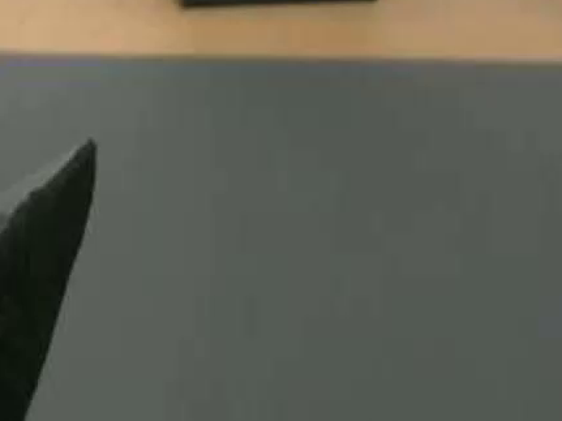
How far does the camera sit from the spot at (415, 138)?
17 inches
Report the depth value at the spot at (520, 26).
24 inches
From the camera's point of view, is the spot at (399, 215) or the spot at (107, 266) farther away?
the spot at (399, 215)
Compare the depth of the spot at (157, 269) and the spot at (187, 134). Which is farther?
the spot at (187, 134)
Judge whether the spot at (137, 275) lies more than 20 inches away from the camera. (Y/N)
N
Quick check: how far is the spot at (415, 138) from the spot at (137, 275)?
8 inches
